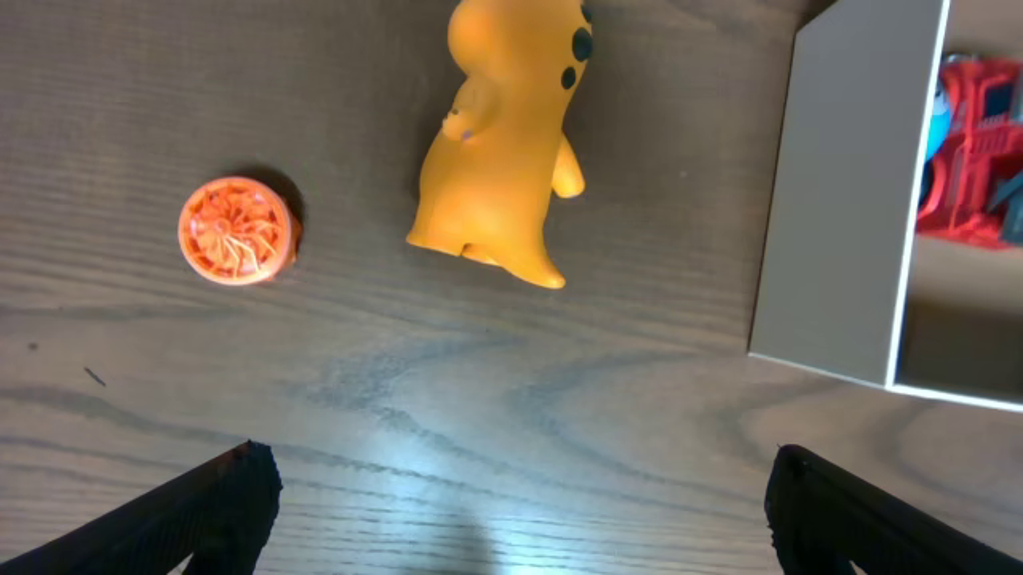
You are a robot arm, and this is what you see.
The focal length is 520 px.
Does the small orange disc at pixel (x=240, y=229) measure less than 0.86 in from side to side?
no
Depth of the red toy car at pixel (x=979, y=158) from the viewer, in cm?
24.4 cm
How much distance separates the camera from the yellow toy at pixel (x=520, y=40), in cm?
21.7 cm
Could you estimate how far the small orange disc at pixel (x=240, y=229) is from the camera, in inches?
9.7 in
